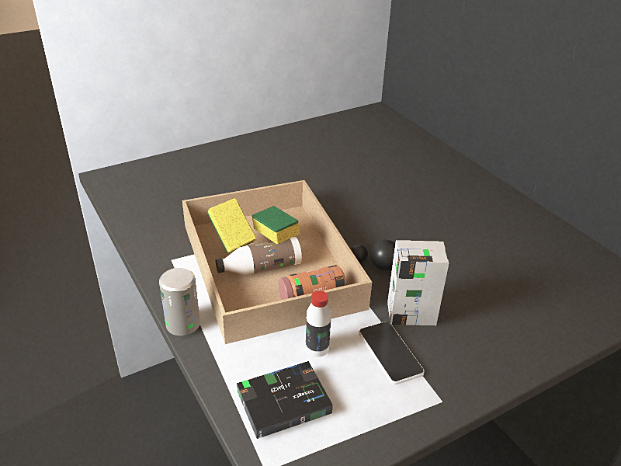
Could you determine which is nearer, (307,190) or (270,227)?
(270,227)

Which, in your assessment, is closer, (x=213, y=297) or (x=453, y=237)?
(x=213, y=297)

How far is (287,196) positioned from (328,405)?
0.620 metres

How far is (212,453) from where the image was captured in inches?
75.44

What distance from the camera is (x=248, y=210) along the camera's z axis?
4.953 feet

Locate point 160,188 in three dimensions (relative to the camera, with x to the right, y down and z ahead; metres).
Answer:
(-0.391, -0.116, 1.616)

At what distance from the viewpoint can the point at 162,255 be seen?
4.568 ft

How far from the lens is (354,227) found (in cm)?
149.8

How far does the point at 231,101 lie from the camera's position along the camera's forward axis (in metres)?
1.788

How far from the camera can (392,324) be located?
1.236 m

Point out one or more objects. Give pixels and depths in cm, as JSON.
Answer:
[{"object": "can", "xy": [180, 301], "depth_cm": 114.0}, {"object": "box", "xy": [283, 399], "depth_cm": 105.1}]

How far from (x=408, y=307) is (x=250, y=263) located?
341mm

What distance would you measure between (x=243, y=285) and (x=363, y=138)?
742 millimetres

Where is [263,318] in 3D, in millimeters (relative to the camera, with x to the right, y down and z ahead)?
(-89, 161, 1177)

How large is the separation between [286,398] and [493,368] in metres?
0.394

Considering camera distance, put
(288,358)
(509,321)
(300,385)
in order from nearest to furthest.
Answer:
(300,385)
(288,358)
(509,321)

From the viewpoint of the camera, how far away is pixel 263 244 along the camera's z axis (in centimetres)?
133.2

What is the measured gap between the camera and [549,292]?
4.356 ft
